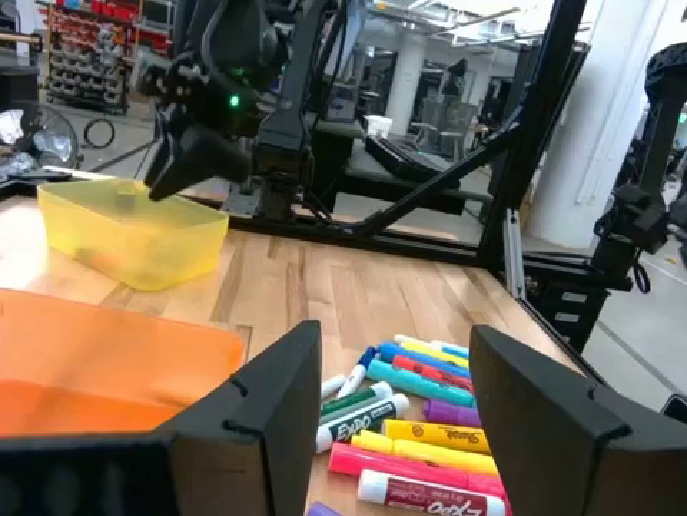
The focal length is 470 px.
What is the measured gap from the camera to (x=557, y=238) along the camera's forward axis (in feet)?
14.06

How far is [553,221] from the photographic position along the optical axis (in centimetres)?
430.6

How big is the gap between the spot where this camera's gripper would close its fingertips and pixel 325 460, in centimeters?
24.0

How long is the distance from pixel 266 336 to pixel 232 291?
9.7cm

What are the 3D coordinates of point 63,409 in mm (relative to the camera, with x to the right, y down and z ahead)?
(-187, 101, 313)

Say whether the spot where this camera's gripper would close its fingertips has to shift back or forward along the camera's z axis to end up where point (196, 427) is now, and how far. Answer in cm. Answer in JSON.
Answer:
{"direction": "back", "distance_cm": 4.8}

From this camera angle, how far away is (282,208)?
72.5 cm

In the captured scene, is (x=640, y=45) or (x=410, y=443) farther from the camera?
(x=640, y=45)

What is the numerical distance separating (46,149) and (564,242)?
13.622ft

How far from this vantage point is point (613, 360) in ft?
8.13

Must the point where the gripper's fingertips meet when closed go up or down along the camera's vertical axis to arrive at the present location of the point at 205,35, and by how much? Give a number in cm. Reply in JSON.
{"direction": "up", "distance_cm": 20.8}

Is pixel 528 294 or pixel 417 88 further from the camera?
pixel 417 88

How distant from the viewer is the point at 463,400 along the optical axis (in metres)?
0.39

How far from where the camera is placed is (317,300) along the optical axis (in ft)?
1.80

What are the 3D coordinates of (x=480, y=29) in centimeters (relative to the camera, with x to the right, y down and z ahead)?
(130.8, -218.0, 438.0)

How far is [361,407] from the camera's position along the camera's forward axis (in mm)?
351

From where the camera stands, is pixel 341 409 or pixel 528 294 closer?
pixel 341 409

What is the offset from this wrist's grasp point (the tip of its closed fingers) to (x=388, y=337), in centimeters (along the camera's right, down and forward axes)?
(3.5, 6.5, 38.6)

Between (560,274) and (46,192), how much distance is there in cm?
75.8

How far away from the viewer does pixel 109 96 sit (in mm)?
4404

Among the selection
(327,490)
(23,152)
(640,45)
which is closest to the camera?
(327,490)

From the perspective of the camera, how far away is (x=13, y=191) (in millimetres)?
660

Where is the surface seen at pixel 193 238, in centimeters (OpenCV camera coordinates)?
(-16.1, -2.1, 50.4)

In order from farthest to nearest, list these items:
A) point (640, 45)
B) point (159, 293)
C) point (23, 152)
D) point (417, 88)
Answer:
point (417, 88)
point (640, 45)
point (23, 152)
point (159, 293)

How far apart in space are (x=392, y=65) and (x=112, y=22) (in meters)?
2.56

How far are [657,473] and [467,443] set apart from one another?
12.46 inches

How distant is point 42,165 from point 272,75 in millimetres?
2991
